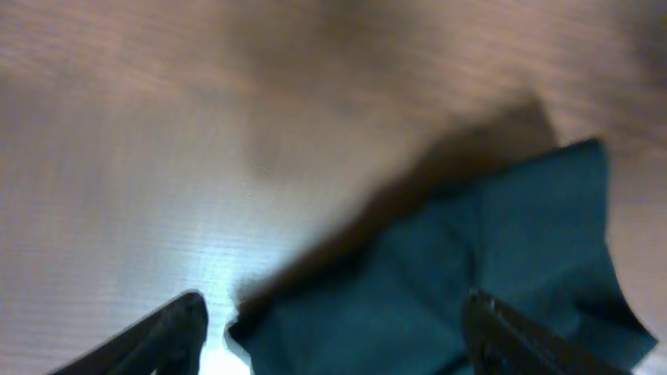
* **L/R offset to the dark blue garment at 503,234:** Right by 92 mm
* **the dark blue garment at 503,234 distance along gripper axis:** 83 mm
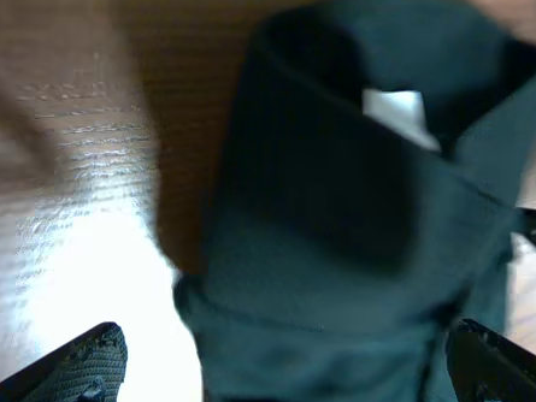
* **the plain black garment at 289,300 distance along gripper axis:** 30 mm
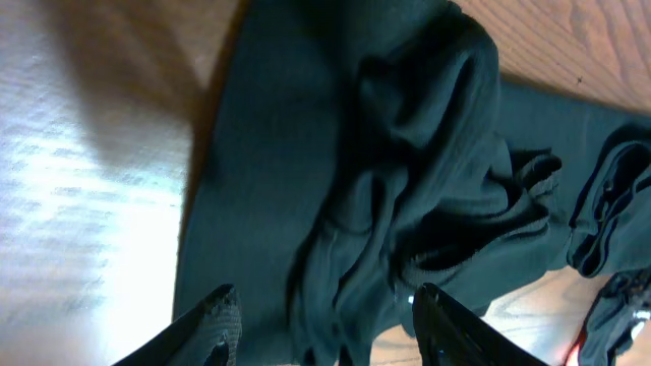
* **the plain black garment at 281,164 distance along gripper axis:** 57 mm
